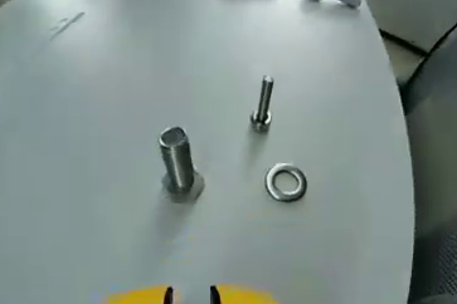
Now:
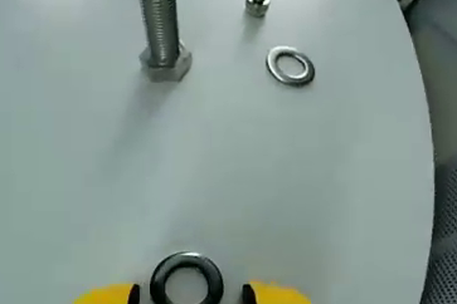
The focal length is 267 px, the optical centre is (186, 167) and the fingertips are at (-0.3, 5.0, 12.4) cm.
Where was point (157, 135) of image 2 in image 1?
[174, 251]
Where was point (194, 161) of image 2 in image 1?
[201, 271]
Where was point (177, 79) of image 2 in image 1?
[191, 201]
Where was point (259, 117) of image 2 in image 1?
[256, 233]
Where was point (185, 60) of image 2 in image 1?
[198, 185]
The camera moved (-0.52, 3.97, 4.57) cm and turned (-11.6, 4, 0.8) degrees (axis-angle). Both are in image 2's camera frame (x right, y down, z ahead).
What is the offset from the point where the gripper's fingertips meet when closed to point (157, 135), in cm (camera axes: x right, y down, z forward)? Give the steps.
Match in image 1: (174, 251)
Lens distortion: too large to triangulate
Depth ≈ 15.4 cm
Right of the camera = (x − centre x) × depth ÷ focal length = (157 − 186) × 15.4 ÷ 267 = -1.7 cm
Down from the camera = (y − centre y) × depth ÷ focal length = (135 − 167) × 15.4 ÷ 267 = -1.8 cm
From the fingertips = (right, down, depth) − fingertips = (-1.7, -1.8, 15.4) − (-0.3, 5.0, 12.4) = (-1.4, -6.8, 3.0) cm
Between the fingers? no
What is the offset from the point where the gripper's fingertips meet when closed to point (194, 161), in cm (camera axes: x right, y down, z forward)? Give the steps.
Match in image 1: (201, 271)
Lens distortion: too large to triangulate
Depth ≈ 14.8 cm
Right of the camera = (x − centre x) × depth ÷ focal length = (194 − 186) × 14.8 ÷ 267 = 0.4 cm
Down from the camera = (y − centre y) × depth ÷ focal length = (161 − 167) × 14.8 ÷ 267 = -0.3 cm
From the fingertips = (right, down, depth) − fingertips = (0.4, -0.3, 14.8) − (-0.3, 5.0, 12.4) = (0.7, -5.3, 2.4) cm
Between the fingers? no
